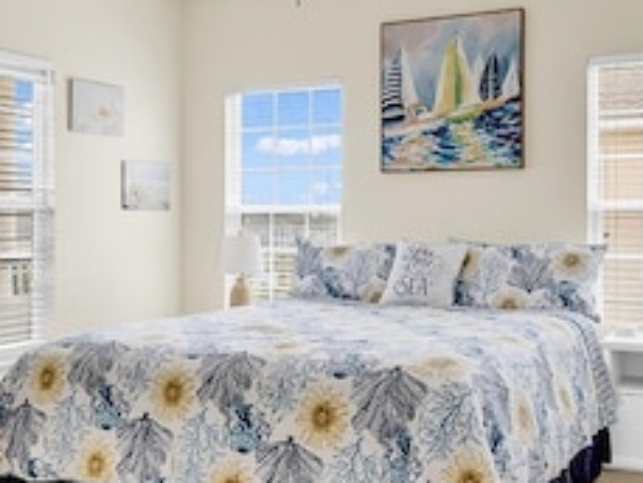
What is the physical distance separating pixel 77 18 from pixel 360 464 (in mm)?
3496

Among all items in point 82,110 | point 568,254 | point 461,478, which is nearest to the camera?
point 461,478

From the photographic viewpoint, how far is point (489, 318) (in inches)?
149

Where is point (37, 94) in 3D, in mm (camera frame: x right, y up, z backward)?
(-1532, 818, -4957)

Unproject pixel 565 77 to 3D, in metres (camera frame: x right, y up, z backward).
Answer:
(1.35, 0.90, -4.53)

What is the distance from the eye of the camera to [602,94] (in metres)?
4.47

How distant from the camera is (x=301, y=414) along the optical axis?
2.79 metres

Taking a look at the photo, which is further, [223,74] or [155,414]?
[223,74]

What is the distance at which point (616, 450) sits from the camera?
4032mm

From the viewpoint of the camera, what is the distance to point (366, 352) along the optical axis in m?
2.94

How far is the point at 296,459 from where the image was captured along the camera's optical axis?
110 inches

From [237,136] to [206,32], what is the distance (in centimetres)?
72

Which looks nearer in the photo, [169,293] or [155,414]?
[155,414]

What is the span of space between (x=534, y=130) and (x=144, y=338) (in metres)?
2.45

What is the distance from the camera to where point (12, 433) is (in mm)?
3350

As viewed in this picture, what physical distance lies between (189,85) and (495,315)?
295cm

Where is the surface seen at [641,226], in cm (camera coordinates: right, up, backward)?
(172, 8, -439)

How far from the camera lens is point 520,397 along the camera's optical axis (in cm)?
291

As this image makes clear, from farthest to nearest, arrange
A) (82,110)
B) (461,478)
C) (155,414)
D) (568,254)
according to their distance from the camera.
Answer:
(82,110) → (568,254) → (155,414) → (461,478)

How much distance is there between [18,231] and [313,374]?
2654mm

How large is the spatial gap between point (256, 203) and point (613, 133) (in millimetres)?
2374

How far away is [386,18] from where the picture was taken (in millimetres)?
5089

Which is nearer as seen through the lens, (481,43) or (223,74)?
(481,43)
